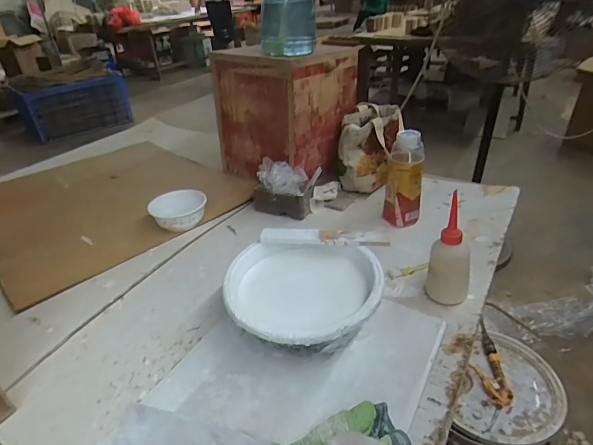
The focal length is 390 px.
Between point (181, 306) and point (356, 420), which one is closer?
point (356, 420)

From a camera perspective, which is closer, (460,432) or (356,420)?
(356,420)

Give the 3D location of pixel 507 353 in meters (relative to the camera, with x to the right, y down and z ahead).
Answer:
(0.529, 0.328, 0.975)

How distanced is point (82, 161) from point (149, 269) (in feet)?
2.17

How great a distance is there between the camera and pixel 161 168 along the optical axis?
108.7 cm

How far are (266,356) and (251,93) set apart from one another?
0.58m

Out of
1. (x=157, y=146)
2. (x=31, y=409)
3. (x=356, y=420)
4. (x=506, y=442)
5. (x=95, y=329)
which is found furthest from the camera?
(x=157, y=146)

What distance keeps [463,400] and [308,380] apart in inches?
22.99

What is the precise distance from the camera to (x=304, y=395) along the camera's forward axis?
48.2 centimetres

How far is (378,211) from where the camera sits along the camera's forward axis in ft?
2.80

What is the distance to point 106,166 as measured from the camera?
112.4 centimetres

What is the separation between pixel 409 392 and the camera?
471mm

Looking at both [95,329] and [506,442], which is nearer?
[95,329]

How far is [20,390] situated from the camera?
51.2cm

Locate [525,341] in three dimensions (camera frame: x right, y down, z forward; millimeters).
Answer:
(760, 394, 1291)

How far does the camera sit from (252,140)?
3.040 ft

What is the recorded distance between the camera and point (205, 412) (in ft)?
1.52

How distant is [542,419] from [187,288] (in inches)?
31.60

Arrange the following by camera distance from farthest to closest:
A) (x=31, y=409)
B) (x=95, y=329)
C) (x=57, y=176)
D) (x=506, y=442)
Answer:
(x=57, y=176), (x=506, y=442), (x=95, y=329), (x=31, y=409)

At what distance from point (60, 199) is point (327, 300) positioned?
29.85 inches

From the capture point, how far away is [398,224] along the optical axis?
2.611 ft

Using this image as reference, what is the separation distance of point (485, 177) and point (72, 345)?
106.76 inches

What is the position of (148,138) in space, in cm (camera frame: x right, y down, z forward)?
(-50.4, -28.6, 132.9)
